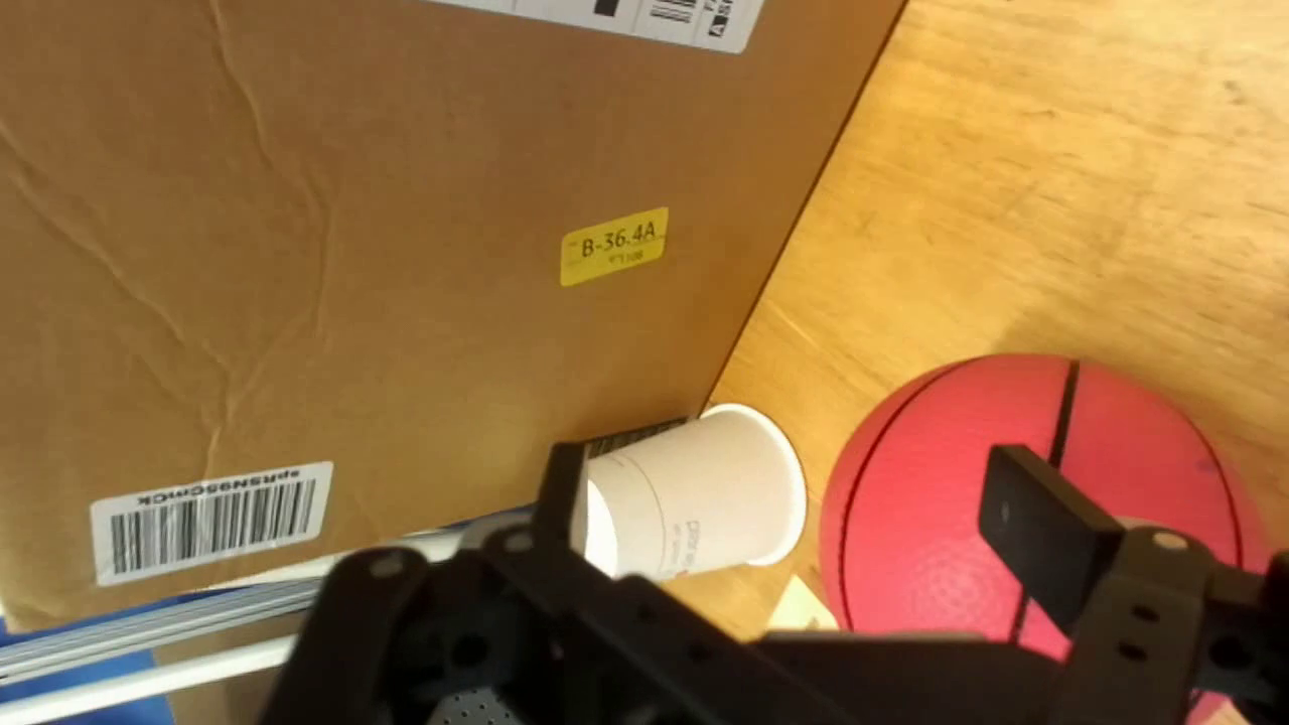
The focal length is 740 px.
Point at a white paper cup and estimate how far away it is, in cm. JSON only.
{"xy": [705, 493], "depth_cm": 34.0}
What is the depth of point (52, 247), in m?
0.18
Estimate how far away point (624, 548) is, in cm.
31.8
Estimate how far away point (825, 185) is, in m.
0.34
